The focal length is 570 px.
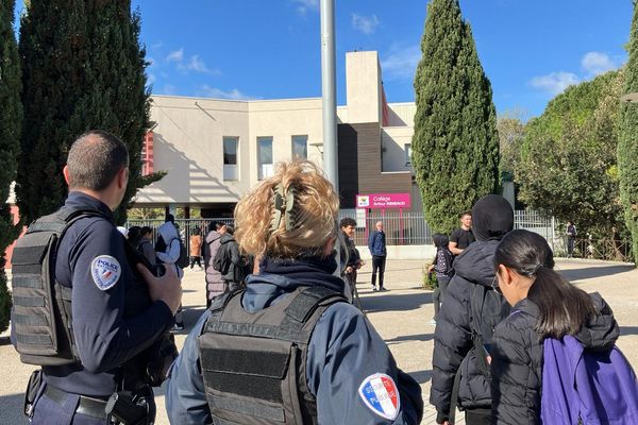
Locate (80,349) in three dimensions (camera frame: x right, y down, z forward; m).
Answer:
(-0.90, 0.52, 2.17)

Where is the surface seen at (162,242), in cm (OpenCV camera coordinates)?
(-244, 47, 894)

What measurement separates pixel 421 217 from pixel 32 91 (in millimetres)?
21644

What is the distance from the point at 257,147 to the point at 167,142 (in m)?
4.69

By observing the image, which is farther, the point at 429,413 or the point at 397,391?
the point at 429,413

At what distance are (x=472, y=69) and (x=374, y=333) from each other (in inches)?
571

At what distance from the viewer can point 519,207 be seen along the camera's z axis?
34.4 metres

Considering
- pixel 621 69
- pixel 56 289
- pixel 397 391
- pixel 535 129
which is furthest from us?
pixel 535 129

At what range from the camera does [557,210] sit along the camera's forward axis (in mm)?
25438

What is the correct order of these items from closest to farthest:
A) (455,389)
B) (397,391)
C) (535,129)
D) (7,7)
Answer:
(397,391)
(455,389)
(7,7)
(535,129)

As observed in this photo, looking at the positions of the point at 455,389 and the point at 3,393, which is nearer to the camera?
the point at 455,389

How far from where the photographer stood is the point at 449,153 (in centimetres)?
1481

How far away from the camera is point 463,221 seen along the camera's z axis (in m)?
9.98

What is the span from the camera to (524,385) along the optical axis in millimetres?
2330

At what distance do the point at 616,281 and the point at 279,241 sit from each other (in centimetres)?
1705

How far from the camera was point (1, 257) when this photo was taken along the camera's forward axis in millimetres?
8211

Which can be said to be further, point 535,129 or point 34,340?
point 535,129

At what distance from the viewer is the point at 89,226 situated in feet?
7.61

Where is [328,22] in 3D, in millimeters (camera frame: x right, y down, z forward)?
(94, -1984, 6000)

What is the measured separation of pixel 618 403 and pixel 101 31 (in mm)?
8673

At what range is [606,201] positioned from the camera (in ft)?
77.8

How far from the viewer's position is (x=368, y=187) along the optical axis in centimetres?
3069

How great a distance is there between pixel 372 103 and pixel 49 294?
1159 inches
